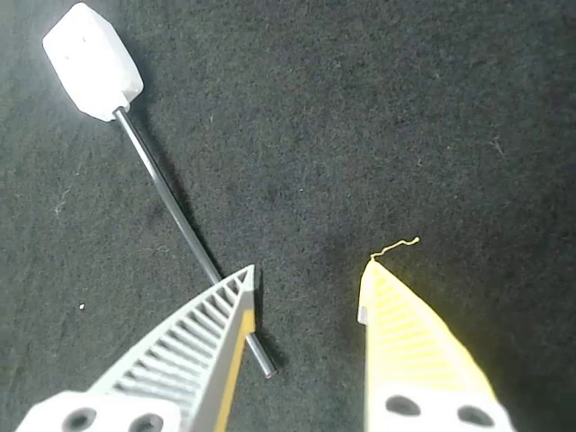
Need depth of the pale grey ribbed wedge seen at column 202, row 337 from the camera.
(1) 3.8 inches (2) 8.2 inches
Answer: (1) 3.8 inches
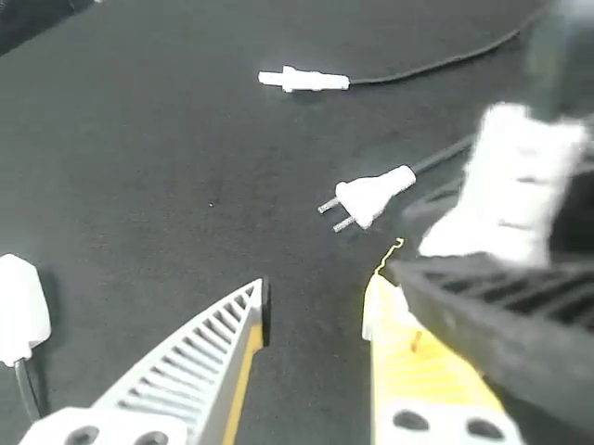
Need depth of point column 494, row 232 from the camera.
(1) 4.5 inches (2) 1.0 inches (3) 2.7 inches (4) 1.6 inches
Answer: (3) 2.7 inches
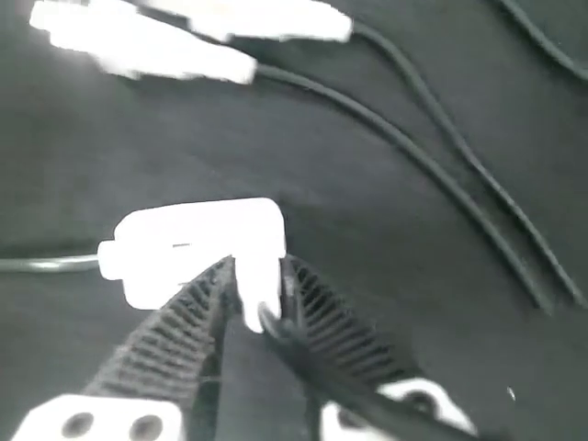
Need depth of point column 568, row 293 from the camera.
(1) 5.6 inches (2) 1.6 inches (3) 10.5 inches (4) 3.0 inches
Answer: (1) 5.6 inches
